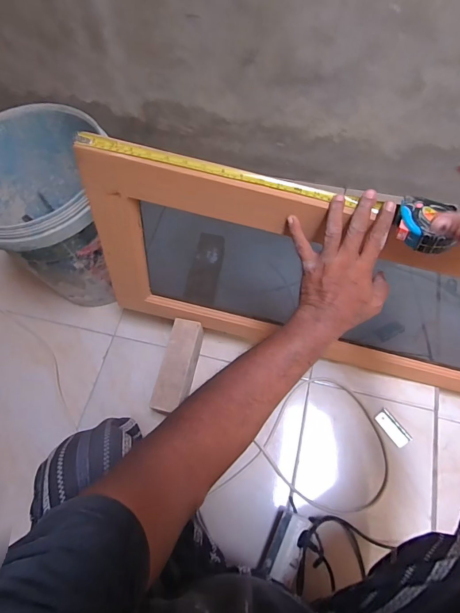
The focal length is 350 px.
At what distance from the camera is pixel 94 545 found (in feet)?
0.79

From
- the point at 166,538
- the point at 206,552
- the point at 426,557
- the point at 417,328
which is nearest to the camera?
the point at 166,538

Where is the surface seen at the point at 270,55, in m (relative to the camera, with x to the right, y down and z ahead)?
(0.078, -0.484, 0.679)

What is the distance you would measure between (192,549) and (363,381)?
53.7 centimetres

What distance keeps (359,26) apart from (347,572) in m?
1.00

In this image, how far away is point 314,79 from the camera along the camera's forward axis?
704mm

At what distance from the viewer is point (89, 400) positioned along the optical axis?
84.1 cm

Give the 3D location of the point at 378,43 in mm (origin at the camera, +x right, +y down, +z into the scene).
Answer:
(262, -465, 624)

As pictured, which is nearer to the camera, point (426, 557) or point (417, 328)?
point (426, 557)

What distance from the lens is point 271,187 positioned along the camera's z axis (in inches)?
18.82

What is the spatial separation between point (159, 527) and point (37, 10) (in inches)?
36.90

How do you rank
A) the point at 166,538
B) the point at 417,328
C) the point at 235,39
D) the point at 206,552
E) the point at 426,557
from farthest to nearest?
the point at 417,328 → the point at 235,39 → the point at 206,552 → the point at 426,557 → the point at 166,538

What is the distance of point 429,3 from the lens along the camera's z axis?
56.2 cm

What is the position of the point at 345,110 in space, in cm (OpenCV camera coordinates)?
(24.6, -41.7, 75.1)

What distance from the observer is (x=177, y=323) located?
30.94 inches

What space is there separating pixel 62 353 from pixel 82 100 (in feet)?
2.08

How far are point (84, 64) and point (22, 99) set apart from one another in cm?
26.8

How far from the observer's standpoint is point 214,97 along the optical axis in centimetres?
78.7

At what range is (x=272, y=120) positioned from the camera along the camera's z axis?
814mm

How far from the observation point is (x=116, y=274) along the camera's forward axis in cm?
69.4

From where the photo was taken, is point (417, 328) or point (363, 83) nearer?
point (363, 83)

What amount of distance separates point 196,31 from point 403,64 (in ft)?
1.28

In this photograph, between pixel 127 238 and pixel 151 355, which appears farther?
pixel 151 355
